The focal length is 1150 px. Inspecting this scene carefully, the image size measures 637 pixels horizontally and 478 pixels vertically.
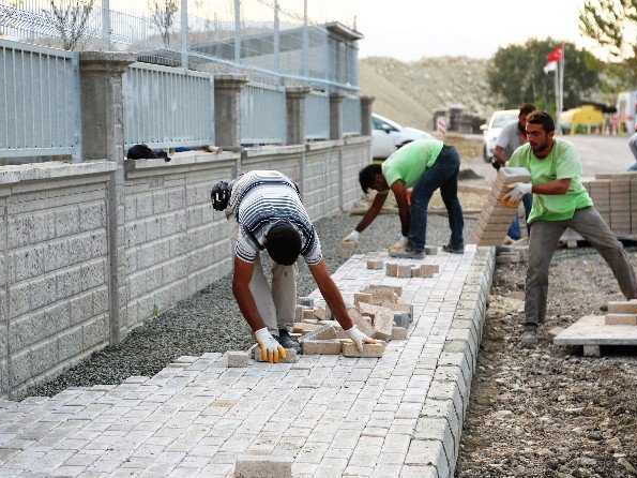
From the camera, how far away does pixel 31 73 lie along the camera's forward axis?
7732 mm

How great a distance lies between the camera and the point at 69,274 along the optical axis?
7.94 m

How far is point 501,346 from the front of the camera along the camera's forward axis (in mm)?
9695

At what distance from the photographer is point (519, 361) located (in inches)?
356

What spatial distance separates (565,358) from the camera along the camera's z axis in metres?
9.02

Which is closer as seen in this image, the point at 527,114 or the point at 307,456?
the point at 307,456

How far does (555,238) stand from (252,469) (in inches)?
209

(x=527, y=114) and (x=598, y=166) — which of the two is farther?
(x=598, y=166)

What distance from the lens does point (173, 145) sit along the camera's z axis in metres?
11.2

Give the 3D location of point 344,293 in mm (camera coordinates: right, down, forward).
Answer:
(243, 512, 10933)

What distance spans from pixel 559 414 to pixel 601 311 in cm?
369

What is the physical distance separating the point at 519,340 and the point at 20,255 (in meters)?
4.58

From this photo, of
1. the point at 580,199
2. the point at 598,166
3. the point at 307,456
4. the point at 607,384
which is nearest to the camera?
the point at 307,456

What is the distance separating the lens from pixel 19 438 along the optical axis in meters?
5.84

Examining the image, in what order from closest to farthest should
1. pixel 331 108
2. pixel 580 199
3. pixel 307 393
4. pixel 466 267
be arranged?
1. pixel 307 393
2. pixel 580 199
3. pixel 466 267
4. pixel 331 108

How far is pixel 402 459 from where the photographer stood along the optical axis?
5352 mm

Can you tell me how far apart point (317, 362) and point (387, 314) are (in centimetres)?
130

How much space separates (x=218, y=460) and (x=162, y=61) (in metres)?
6.41

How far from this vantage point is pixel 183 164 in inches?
424

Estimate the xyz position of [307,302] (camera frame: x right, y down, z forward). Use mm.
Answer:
(-92, 545, 9875)

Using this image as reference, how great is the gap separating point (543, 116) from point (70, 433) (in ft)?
16.4

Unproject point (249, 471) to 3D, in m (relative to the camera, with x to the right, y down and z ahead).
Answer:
(-0.30, 1.00, 4.99)
